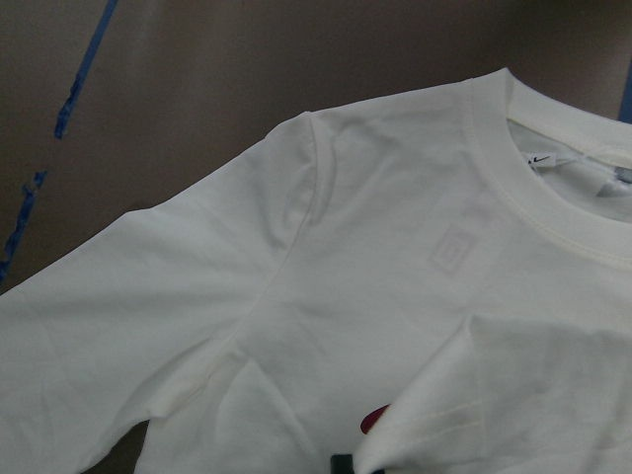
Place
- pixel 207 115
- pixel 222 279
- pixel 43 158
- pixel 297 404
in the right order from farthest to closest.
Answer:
pixel 43 158 > pixel 207 115 > pixel 222 279 > pixel 297 404

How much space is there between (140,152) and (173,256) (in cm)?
8.7

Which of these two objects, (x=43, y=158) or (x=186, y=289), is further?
(x=43, y=158)

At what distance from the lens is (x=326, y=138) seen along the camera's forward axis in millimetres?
314

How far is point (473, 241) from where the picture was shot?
279 millimetres

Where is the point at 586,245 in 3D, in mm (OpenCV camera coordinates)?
(156, 6, 265)

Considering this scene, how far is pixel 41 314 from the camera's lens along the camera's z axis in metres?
0.334

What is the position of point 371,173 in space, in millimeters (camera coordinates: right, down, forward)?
(36, -41, 301)

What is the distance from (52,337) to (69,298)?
0.030 m

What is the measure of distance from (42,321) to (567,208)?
363 mm

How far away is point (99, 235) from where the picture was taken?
13.29 inches

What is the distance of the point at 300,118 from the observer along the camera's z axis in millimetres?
320

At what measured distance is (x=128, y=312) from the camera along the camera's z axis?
319mm

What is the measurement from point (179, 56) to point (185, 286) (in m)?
0.180

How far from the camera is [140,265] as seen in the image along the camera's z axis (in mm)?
325

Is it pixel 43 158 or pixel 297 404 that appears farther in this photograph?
pixel 43 158

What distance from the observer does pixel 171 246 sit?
0.322 metres

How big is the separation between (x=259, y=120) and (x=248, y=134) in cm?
1.3

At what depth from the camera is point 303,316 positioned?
292 mm

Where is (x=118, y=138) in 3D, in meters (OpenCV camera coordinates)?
(-0.154, -0.075, 0.352)

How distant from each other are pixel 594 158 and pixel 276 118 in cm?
20.6

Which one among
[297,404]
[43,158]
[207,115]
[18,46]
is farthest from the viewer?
[18,46]

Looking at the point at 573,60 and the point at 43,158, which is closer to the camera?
the point at 573,60
